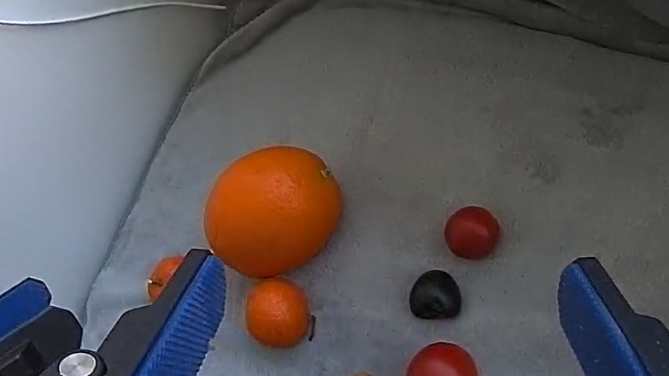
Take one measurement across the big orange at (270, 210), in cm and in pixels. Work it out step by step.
True size ≈ 6.3 cm
Edges: (237, 160), (305, 262)
Size in pixels = √((305 − 237)² + (262 − 160)²) = 123 px
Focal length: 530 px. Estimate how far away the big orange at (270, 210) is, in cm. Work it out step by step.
Depth = focal length × true size / size in pixels = 530 × 6.3 / 123 = 27.1 cm
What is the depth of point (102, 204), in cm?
36.3
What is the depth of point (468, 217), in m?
0.233
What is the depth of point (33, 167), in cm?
31.0
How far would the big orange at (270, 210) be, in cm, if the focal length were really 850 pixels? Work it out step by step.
Depth = focal length × true size / size in pixels = 850 × 6.3 / 123 = 43.5 cm
